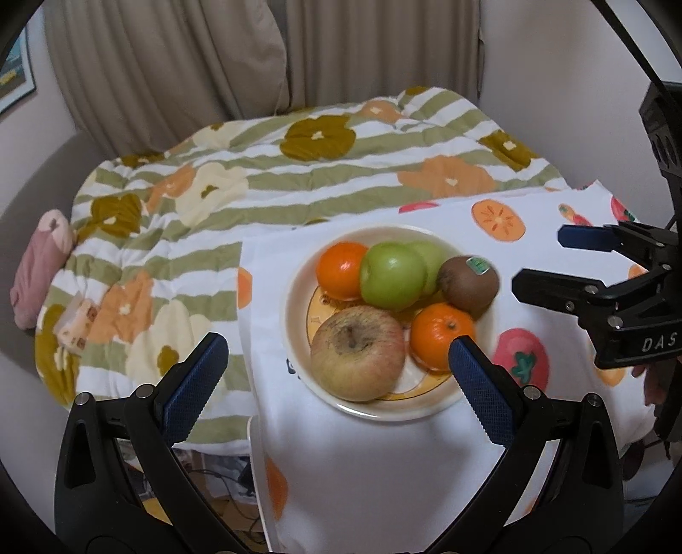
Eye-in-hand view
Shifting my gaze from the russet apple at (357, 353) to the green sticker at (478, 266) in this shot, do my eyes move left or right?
right
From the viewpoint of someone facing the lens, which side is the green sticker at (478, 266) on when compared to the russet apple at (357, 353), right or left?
left
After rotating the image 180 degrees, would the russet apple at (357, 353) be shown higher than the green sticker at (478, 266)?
yes
